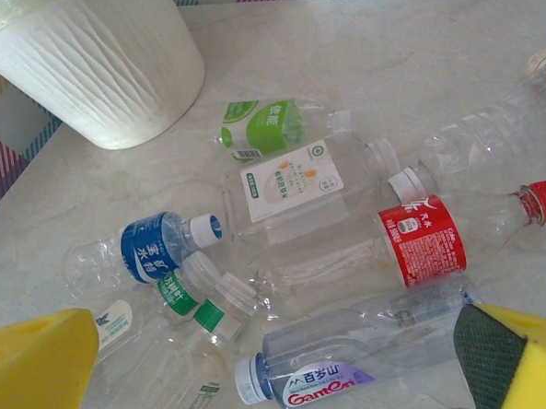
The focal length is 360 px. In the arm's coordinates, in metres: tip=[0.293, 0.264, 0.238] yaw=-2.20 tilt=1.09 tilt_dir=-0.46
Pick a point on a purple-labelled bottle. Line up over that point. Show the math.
Purple-labelled bottle: at (348, 359)
Where the gripper would land: (368, 400)
Error right in the image ≈ -0.004 m
Error up in the image ≈ 0.019 m
Image right, in the arm's axes = (cos(yaw), sin(yaw)) = (cos(-2.20), sin(-2.20)) = (-0.589, -0.808)
Image up, in the arm's axes = (-sin(yaw), cos(yaw)) = (0.808, -0.589)
Move = error right × image right + error up × image up = -0.004 × (-0.589, -0.808) + 0.019 × (0.808, -0.589) = (0.018, -0.008) m
Goal = tip + move = (0.293, 0.264) + (0.018, -0.008) = (0.311, 0.256) m
Length of the move = √(0.018² + (-0.008)²) = 0.01970 m
Lined up before the move (within 0.02 m)? 0.01970 < 0.02, so yes
